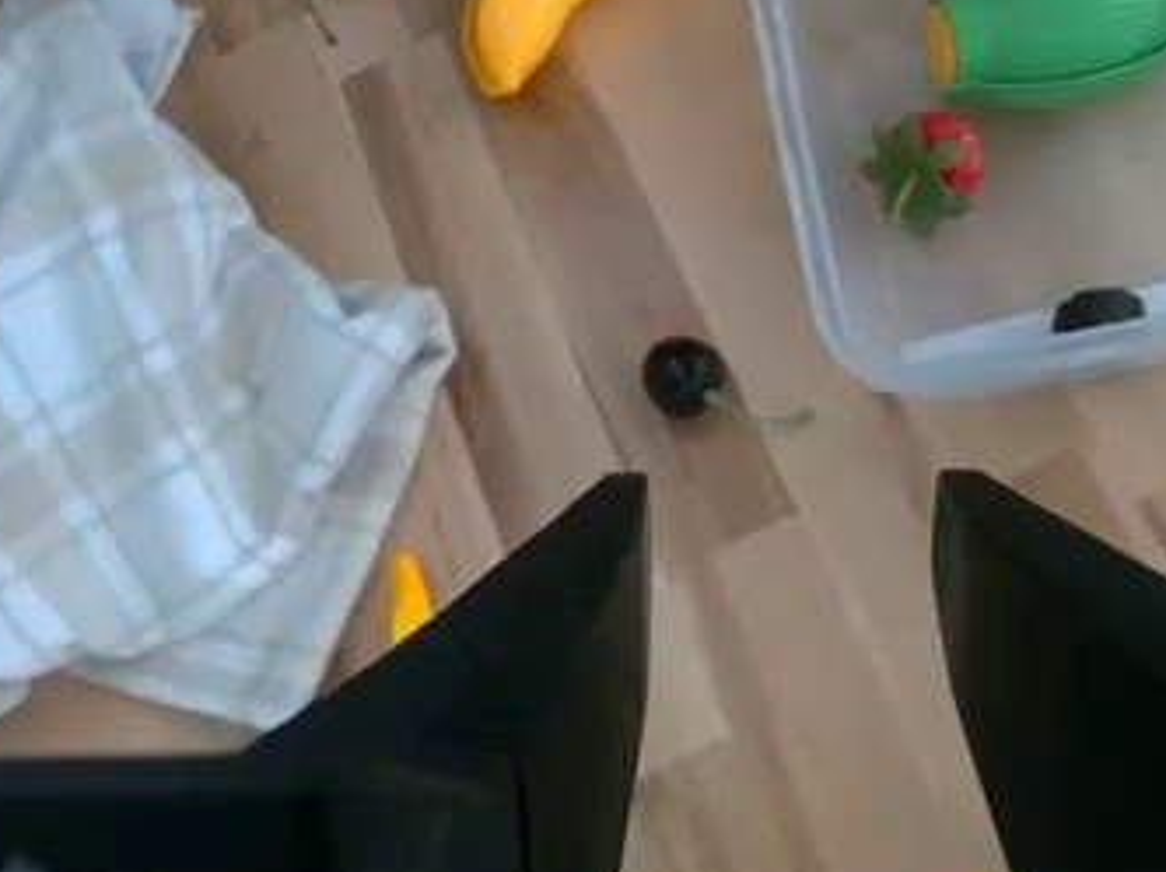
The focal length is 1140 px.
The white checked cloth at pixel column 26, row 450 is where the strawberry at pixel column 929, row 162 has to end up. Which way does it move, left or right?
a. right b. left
b
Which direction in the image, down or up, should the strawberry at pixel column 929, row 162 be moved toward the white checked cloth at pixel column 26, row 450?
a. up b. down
b
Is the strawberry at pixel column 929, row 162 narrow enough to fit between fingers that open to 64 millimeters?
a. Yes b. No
a
